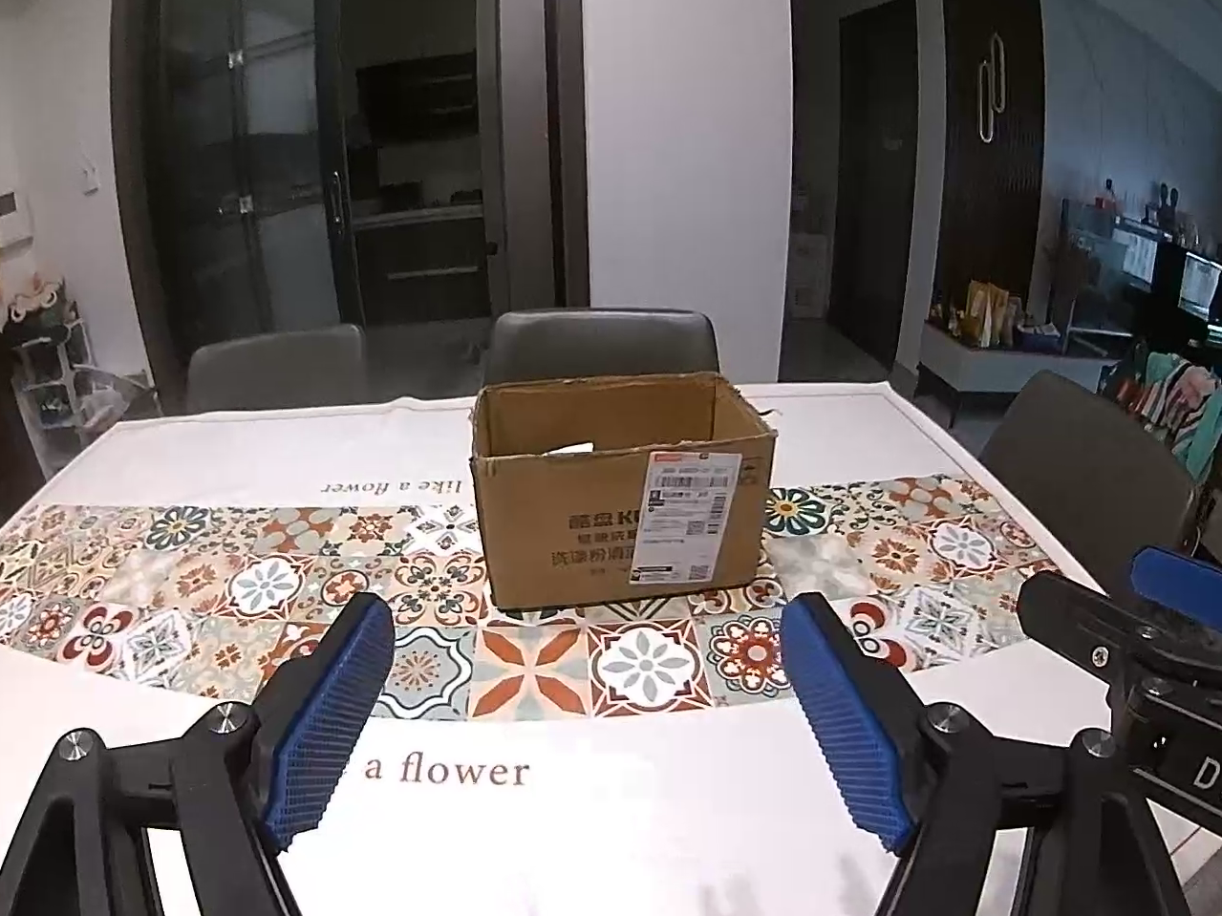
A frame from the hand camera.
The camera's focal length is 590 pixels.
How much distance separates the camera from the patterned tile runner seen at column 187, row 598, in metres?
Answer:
0.478 m
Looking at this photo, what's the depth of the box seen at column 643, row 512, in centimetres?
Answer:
44.6 cm
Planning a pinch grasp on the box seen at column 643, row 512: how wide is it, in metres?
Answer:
0.226 m
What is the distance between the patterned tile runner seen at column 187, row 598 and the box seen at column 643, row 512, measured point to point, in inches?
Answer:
18.0 in
